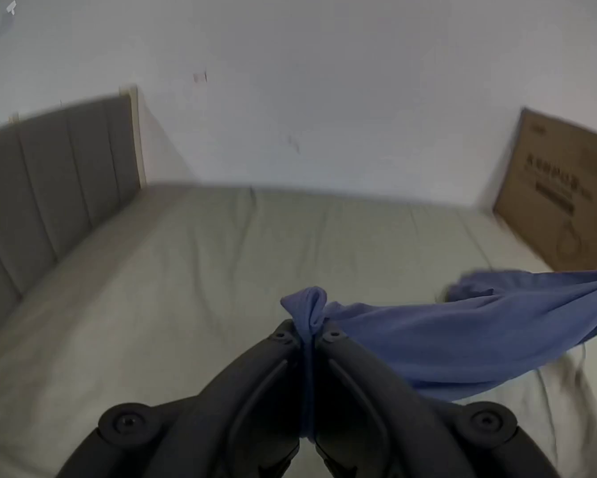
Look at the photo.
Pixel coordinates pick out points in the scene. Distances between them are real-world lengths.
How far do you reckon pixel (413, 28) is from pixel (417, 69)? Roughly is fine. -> 146 mm.
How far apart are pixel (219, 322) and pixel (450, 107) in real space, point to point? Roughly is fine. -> 965 mm.
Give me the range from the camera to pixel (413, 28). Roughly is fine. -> 573 mm.
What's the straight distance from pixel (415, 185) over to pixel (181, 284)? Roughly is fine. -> 855 mm.
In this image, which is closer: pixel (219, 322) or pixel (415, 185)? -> Pixel (219, 322).
